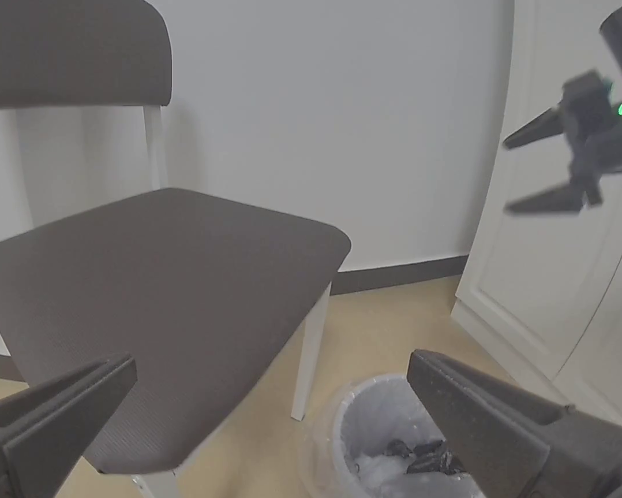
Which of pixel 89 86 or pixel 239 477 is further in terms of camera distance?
pixel 239 477

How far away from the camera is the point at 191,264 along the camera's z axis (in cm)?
29.3

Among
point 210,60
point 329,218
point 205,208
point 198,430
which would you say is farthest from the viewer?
point 329,218

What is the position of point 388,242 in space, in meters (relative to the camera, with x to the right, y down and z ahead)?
(0.263, -0.018, 1.007)

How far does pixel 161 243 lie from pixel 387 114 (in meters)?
0.72

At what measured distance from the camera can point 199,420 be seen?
160 millimetres

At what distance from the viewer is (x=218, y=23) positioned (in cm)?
53.8

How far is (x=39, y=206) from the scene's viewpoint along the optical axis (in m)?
0.38

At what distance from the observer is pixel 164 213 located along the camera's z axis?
397 mm

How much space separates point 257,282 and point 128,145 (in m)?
0.56

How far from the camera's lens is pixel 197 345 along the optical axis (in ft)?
0.67

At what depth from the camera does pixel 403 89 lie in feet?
2.53

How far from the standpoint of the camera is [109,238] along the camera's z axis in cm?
31.0

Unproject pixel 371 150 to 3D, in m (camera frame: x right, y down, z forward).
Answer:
(0.178, -0.279, 0.826)

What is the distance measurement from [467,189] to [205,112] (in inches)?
36.27

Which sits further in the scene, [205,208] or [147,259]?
[205,208]

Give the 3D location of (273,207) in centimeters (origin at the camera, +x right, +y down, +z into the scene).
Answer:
(-10.3, -11.3, 80.6)

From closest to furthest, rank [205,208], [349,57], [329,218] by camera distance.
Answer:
1. [205,208]
2. [349,57]
3. [329,218]

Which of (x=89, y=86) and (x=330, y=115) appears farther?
(x=330, y=115)

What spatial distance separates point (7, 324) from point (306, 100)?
73.5 cm

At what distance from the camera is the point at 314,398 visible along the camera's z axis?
0.66 meters

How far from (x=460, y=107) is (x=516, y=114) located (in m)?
0.24

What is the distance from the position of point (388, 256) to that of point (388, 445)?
0.67 meters
